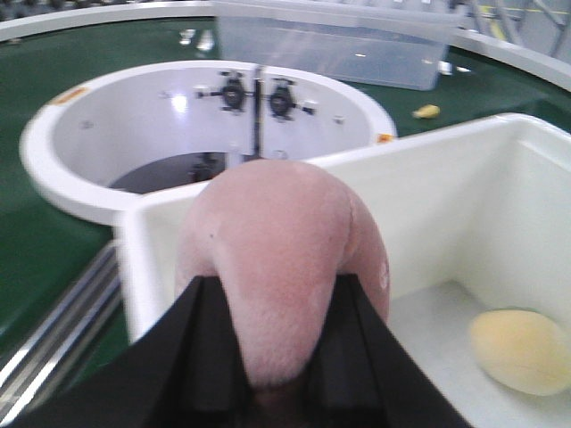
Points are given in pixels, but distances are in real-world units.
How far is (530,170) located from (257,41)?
0.820 m

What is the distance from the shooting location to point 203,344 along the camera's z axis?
0.089 m

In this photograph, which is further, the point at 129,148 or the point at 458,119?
the point at 129,148

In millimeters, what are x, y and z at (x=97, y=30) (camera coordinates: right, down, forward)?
(-541, -507, 1377)

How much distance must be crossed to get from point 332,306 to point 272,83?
977 mm

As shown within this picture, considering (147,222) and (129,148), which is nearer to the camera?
(147,222)

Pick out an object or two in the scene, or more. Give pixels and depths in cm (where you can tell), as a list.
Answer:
- clear plastic bin (339, 49)
- white inner ring (71, 169)
- brown-pink plush ball (277, 241): 10.1 cm
- yellow-orange plush ball (522, 349): 38.8 cm

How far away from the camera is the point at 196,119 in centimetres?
108.0

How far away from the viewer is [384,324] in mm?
94

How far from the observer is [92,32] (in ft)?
4.466

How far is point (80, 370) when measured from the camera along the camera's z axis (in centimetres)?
42.5

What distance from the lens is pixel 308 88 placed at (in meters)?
0.995

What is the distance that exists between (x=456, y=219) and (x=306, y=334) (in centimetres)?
39.9

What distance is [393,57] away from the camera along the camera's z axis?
1022 millimetres

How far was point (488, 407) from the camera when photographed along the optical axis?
395 millimetres

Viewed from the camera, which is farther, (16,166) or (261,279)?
(16,166)

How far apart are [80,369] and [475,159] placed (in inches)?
16.59

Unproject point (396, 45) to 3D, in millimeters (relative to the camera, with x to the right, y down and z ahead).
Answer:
(281, -338, 1006)
